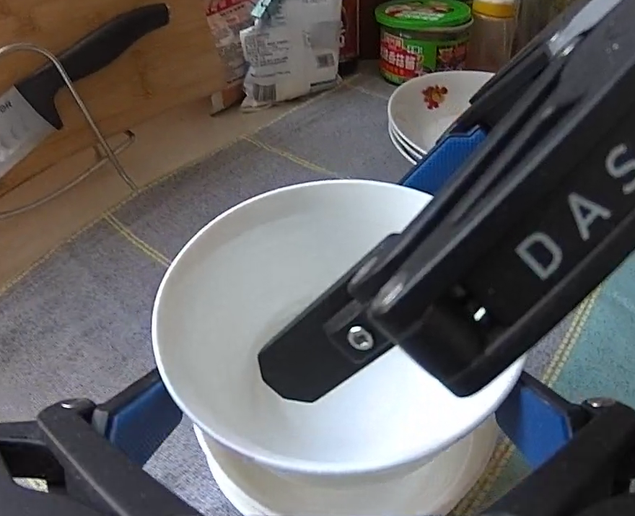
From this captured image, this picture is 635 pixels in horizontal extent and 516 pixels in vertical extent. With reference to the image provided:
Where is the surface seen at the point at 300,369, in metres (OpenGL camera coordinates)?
(-0.004, -0.023, -0.109)

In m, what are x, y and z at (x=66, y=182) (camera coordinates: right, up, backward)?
(-0.216, 0.063, -0.422)

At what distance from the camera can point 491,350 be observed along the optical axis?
0.065m

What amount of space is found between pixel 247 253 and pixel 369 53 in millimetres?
476

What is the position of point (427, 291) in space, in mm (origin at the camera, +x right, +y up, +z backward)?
(13, -4, -64)

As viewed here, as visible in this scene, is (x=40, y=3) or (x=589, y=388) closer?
(x=589, y=388)

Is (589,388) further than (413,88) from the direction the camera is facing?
No

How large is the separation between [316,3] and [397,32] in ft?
0.288

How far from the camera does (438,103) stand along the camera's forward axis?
1.468 ft

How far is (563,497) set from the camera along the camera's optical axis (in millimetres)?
65

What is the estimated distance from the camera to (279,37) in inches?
18.87

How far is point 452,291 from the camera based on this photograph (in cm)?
6.6

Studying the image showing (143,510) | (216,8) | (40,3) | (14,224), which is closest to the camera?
(143,510)

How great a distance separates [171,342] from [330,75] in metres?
0.430

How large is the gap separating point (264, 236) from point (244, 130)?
32.2 cm

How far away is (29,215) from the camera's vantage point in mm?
392

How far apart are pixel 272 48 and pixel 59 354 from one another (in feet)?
1.107

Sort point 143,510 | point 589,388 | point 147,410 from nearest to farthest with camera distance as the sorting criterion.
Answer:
point 143,510 < point 147,410 < point 589,388

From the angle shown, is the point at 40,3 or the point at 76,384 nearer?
the point at 76,384

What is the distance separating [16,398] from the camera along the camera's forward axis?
26.4 cm

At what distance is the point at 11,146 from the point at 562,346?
378 millimetres

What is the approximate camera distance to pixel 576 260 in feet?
0.196

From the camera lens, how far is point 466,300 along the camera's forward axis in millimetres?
65
